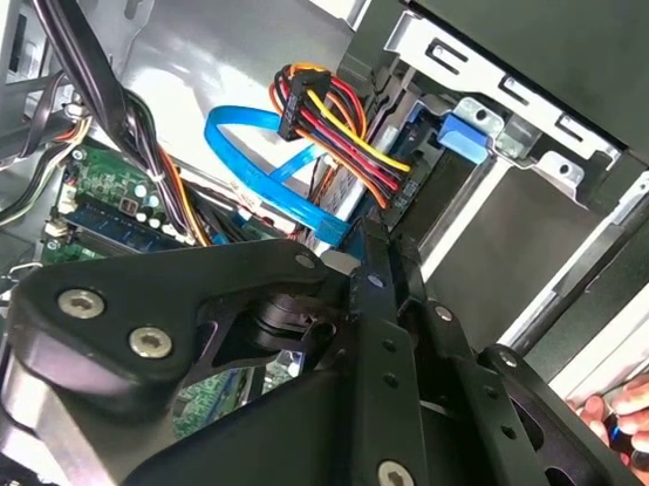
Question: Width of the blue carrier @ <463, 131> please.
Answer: 1.0cm

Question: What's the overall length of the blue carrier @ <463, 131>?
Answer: 1.7cm

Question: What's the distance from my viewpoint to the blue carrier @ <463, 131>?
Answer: 15.2cm

